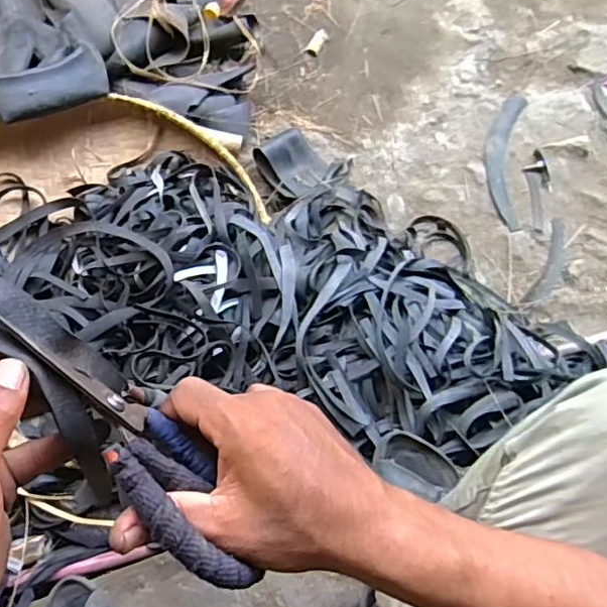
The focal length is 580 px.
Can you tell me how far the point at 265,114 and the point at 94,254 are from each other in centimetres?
45.2

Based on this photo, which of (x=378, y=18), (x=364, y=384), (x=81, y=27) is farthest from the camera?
(x=378, y=18)

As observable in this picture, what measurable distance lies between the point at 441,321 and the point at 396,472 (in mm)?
241

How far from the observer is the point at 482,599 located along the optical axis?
29.9 cm

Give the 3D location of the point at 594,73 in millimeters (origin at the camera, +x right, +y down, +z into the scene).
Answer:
(467, -391, 1142)

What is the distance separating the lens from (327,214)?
99.1cm

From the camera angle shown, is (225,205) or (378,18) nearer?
(225,205)

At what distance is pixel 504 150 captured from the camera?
1091 millimetres

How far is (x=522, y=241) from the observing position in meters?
1.031

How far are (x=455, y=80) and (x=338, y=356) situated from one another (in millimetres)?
606

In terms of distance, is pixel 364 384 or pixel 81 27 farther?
pixel 81 27

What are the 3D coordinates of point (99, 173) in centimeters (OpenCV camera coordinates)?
(-32.7, -20.6, 86.9)

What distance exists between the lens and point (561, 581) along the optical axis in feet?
1.052

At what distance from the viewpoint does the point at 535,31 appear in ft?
3.903

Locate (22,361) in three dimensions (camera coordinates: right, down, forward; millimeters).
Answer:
(-139, 29, 261)

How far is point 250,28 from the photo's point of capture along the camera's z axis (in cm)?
106.5

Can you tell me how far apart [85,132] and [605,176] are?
2.772 ft

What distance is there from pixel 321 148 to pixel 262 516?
84.8cm

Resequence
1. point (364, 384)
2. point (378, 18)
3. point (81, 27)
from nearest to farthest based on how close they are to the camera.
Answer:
point (364, 384) < point (81, 27) < point (378, 18)

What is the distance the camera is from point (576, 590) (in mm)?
319

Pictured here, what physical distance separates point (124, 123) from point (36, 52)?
7.49 inches

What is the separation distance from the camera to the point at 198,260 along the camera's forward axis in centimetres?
82.1
